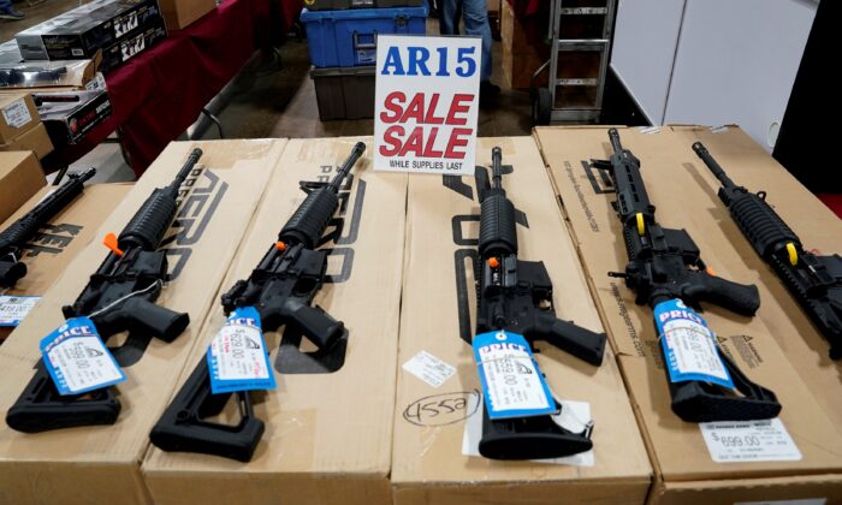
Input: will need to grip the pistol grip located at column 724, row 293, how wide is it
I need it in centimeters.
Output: Approx. 4.3 centimetres
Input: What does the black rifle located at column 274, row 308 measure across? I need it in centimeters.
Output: Approx. 19.5 centimetres
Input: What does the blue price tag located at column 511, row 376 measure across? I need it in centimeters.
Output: Approx. 8.8 centimetres
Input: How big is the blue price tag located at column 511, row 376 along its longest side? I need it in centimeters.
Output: Approx. 13.5 centimetres
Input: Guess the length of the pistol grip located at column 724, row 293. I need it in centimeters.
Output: Approx. 11.6 centimetres
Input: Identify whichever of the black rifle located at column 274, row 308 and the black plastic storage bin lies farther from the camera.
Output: The black plastic storage bin
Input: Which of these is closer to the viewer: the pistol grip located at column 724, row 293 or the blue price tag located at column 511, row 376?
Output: The blue price tag
